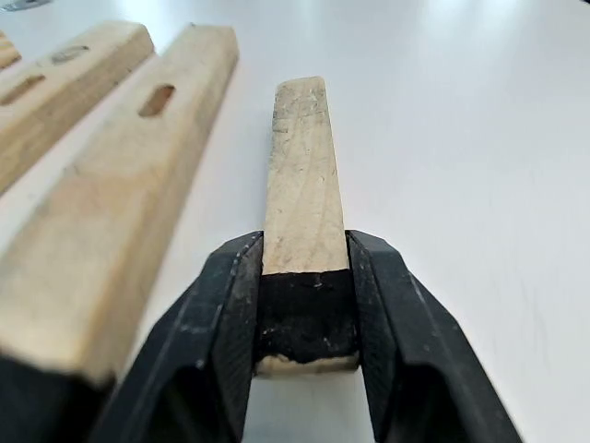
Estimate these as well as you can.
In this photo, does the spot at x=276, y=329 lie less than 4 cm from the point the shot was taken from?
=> Nope.
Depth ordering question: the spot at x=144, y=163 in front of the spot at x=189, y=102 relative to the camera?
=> Yep.
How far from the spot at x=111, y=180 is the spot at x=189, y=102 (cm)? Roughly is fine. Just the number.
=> 6
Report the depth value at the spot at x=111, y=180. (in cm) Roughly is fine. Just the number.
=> 11
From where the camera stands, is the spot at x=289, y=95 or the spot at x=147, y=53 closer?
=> spot at x=289, y=95
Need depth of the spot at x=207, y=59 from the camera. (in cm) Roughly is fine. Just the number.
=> 18
